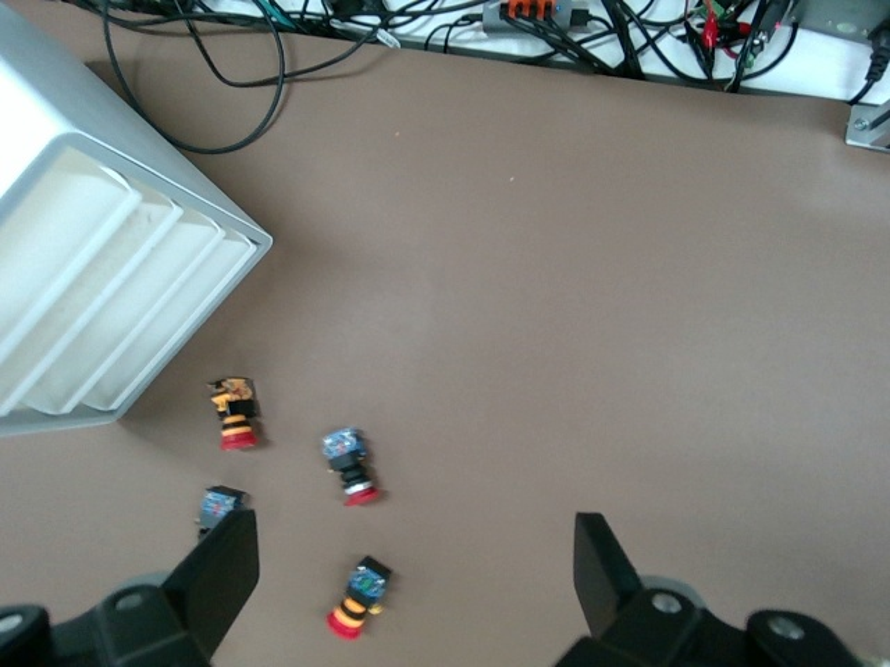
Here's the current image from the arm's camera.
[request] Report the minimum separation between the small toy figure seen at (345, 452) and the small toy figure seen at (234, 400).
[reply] ~8.2 centimetres
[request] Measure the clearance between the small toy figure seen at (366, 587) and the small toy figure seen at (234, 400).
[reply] ~16.9 centimetres
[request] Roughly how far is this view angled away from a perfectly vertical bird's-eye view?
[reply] ~8°
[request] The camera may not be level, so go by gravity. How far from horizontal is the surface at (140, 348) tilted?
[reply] ~89°
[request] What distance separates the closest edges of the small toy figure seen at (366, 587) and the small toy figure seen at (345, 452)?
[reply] ~5.7 centimetres
